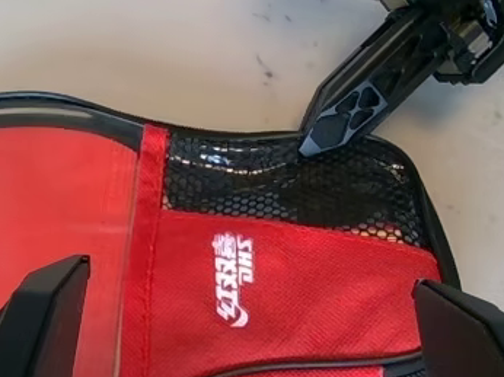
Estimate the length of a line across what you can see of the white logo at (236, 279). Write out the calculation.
True size: about 1.4 cm
Opposite edges: (216, 281), (252, 279)
Size in pixels = sqrt((252 - 216)^2 + (281 - 279)^2) = 36 px
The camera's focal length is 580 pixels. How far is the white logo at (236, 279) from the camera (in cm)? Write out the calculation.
Distance from the camera = focal length * true size / size in pixels = 580 * 1.4 / 36 = 22.6 cm
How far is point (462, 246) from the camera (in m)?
0.253
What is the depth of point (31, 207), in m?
0.244
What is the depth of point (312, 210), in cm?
23.4
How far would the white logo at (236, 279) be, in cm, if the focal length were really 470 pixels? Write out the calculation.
Distance from the camera = focal length * true size / size in pixels = 470 * 1.4 / 36 = 18.3 cm
